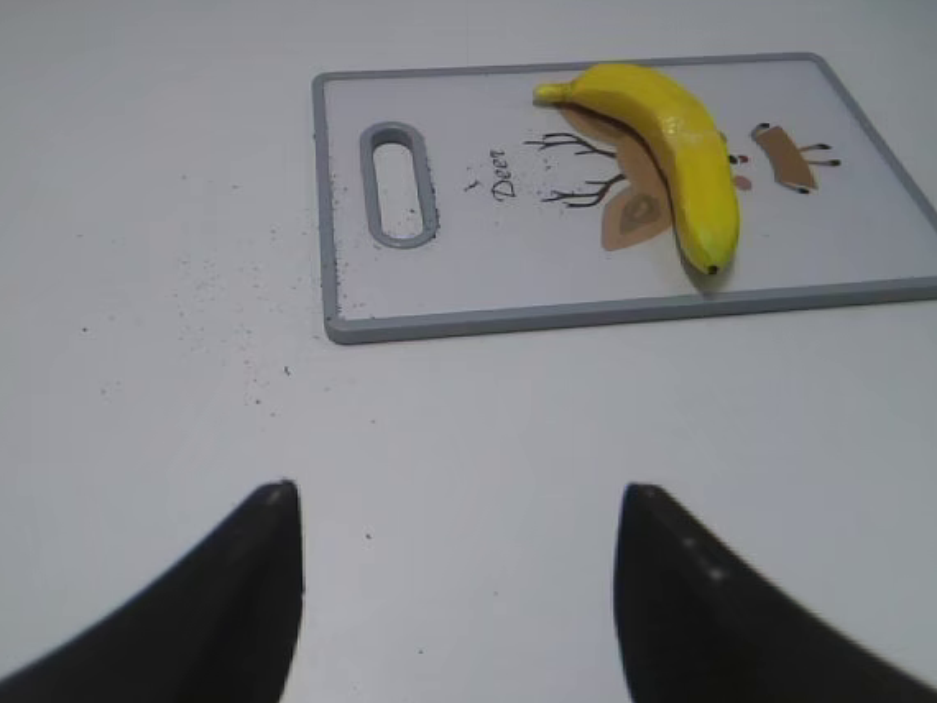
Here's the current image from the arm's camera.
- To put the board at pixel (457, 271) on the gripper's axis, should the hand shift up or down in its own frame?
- Down
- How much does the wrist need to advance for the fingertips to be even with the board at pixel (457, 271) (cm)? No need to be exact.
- Roughly 32 cm
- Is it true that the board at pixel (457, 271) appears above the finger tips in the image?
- Yes
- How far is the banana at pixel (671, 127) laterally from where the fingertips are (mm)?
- Right: 128 mm
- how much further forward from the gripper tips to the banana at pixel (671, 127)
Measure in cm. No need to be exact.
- Roughly 38 cm
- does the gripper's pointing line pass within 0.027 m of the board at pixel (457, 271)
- No
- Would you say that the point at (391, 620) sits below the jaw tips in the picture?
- Yes
